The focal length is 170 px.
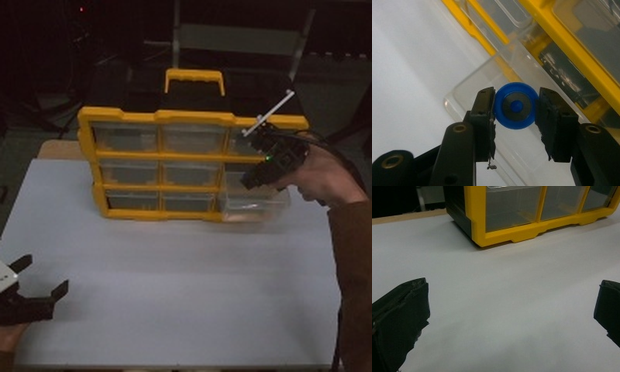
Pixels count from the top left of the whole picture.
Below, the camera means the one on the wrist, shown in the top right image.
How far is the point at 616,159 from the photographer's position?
0.171 feet

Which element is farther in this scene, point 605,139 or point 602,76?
point 602,76

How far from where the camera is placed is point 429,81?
33.0 centimetres

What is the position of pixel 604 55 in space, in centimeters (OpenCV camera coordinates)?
(7.3, -2.5, 11.1)

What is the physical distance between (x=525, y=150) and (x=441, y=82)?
8.21 inches

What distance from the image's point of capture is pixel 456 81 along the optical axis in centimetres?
33.2

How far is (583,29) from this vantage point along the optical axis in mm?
113

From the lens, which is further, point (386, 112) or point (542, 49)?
point (386, 112)

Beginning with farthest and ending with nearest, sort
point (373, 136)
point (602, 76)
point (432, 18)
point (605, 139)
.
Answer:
point (432, 18)
point (373, 136)
point (602, 76)
point (605, 139)

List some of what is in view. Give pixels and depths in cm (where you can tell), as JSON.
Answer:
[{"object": "round blue wheel", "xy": [515, 105], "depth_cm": 8.7}, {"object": "open clear drawer", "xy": [469, 90]}]

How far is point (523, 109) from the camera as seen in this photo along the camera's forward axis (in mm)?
88

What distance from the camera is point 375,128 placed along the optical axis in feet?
1.043

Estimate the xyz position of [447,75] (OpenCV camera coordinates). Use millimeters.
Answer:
(-95, -34, 332)

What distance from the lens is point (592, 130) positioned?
6.9 cm

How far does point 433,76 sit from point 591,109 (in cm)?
27.6

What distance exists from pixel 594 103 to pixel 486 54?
0.213m

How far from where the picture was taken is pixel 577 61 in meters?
0.121

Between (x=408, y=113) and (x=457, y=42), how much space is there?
0.168 meters
